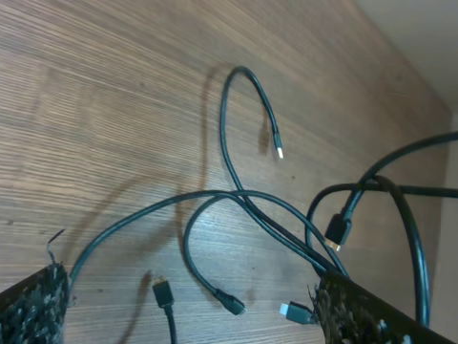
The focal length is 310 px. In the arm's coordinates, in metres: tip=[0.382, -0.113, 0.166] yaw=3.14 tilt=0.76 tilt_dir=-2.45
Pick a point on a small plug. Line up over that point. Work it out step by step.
Small plug: pixel (233, 305)
Where the gripper would land: (60, 214)
Offset right in the picture ≈ 0.181 m
Offset up in the picture ≈ -0.114 m
Picture right, in the arm's axes = (cos(yaw), sin(yaw)) = (cos(3.14), sin(3.14)) = (-1.000, 0.002)
Picture up, in the arm's axes = (-sin(yaw), cos(yaw)) = (-0.002, -1.000)
Move = offset right × picture right + offset up × picture up = 0.181 × (-1.000, 0.002) + (-0.114) × (-0.002, -1.000) = (-0.181, 0.114) m
New position = tip + move = (0.382, -0.113) + (-0.181, 0.114) = (0.201, 0.001) m
Distance to move = √((-0.181)² + 0.114²) = 0.214 m
Lined up before moving (within 0.02 m)? 0.214 ≥ 0.02, so no
